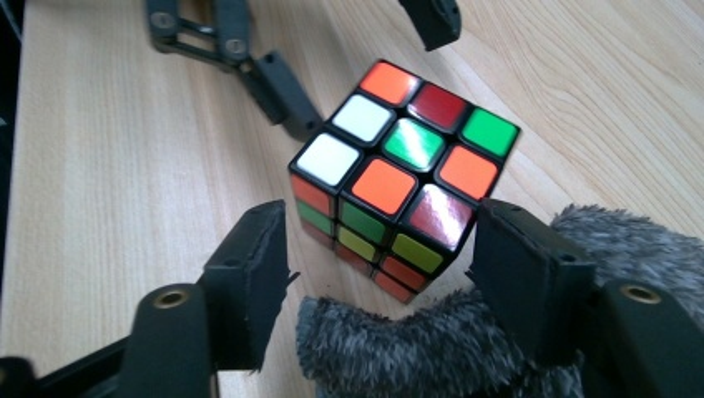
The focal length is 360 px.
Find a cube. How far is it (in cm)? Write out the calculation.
Pixel: (394, 169)
Endpoints: (329, 119), (472, 225)
Span in pixels = √((472 - 329)² + (225 - 119)²) = 178 px
Real span ≈ 4.5 cm
Distance from the camera = focal length × real span / span in pixels = 360 × 4.5 / 178 = 9.1 cm
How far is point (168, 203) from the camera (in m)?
0.162
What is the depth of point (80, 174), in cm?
16.5
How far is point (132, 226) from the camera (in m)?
0.156
